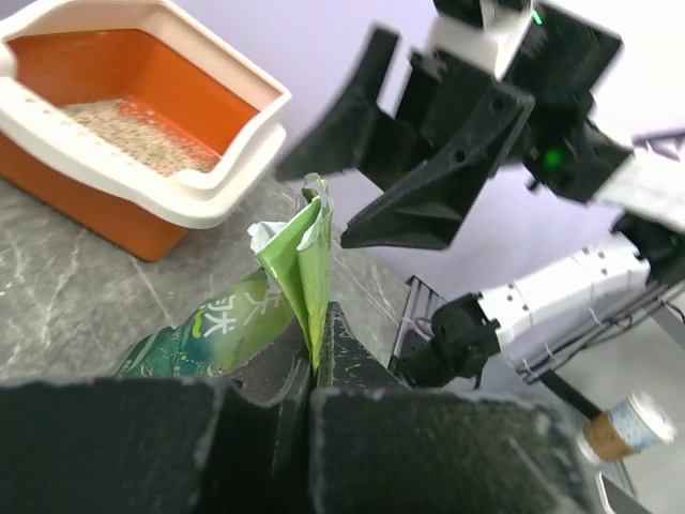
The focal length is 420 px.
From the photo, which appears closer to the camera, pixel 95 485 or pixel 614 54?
pixel 95 485

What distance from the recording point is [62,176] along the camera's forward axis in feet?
1.323

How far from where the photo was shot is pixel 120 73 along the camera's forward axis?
628 millimetres

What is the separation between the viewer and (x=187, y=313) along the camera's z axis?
17.76 inches

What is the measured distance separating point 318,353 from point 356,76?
239 mm

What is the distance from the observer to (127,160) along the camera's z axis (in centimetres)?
39.0

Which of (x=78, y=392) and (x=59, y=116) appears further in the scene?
(x=59, y=116)

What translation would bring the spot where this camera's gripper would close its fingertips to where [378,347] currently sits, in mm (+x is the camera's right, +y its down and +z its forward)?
(61, 112, 471)

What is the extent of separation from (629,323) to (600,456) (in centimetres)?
24.9

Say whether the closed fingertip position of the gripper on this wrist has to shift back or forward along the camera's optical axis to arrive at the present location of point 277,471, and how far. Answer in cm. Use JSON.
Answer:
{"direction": "back", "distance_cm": 9.0}

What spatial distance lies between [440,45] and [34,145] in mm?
332

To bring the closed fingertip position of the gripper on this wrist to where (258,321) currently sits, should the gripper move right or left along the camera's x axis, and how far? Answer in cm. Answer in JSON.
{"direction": "left", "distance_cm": 4.8}

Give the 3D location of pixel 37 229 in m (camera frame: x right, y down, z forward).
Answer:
(-0.300, -0.030, 0.410)

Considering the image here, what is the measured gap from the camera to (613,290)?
49.6cm

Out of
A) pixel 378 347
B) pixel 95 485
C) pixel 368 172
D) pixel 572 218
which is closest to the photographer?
pixel 95 485

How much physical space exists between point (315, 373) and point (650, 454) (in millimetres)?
1143

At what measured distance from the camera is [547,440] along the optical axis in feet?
0.103

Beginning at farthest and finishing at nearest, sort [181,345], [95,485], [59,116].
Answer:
[59,116] > [181,345] > [95,485]

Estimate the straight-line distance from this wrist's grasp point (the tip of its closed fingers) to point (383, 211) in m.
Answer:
0.105

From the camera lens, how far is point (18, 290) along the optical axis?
1.170 ft

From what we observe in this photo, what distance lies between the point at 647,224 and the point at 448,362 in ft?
0.942

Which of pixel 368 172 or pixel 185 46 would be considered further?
pixel 185 46

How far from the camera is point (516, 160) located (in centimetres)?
31.4

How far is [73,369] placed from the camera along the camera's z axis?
0.339 meters

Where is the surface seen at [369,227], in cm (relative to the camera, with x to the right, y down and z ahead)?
(1.6, -1.8, 24.1)

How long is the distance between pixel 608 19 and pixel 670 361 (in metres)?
0.681

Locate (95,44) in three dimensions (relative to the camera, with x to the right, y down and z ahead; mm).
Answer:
(-322, -282, 543)
